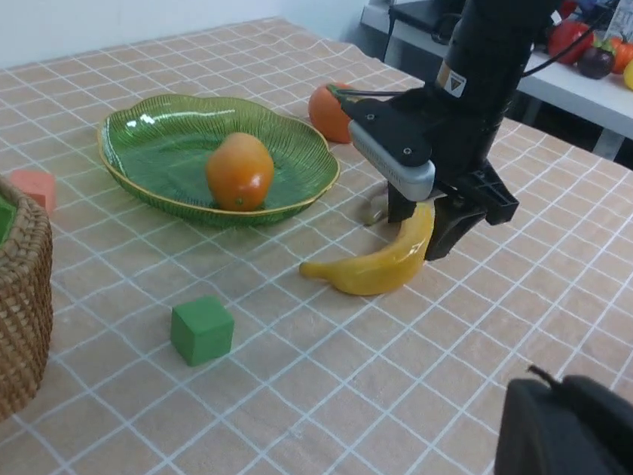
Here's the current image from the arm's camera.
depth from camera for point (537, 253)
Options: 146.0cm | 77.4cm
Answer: 77.4cm
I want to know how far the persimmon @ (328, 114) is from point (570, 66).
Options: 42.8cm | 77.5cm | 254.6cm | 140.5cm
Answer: 77.5cm
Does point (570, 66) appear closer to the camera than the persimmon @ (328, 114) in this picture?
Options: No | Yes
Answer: No
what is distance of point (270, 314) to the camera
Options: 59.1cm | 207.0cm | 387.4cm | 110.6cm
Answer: 59.1cm
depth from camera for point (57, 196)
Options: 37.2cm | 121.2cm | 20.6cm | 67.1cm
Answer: 67.1cm
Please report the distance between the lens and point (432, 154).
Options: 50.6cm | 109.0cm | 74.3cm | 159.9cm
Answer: 50.6cm
